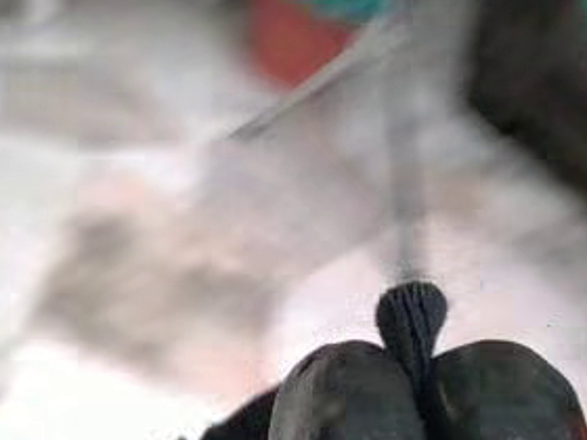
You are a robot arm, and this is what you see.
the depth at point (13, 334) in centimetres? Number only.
108.7
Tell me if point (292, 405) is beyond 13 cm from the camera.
nope
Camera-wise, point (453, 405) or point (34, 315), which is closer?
point (453, 405)
